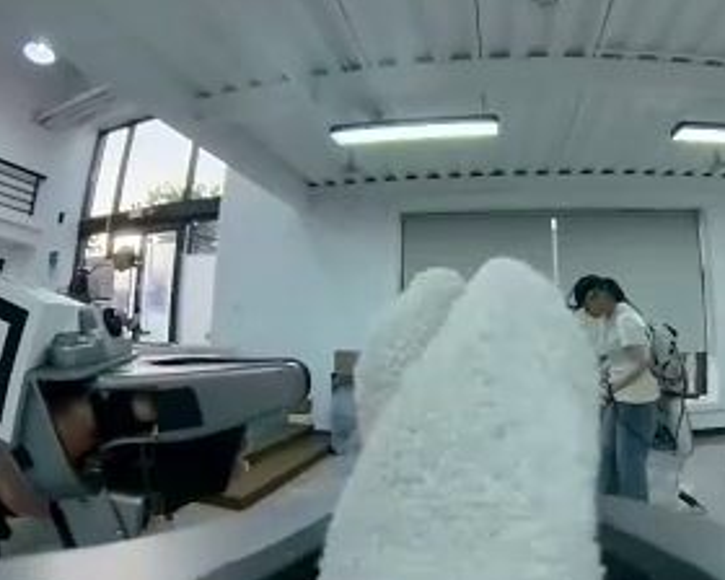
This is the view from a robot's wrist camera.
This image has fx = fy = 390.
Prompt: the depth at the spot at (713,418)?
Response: 3.11 m.

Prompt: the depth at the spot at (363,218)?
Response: 4.73 m.

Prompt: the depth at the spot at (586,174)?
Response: 3.83 m.

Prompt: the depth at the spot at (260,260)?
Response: 5.10 m.

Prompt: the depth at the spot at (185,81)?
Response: 2.78 m.

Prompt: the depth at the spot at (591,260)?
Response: 3.97 m.

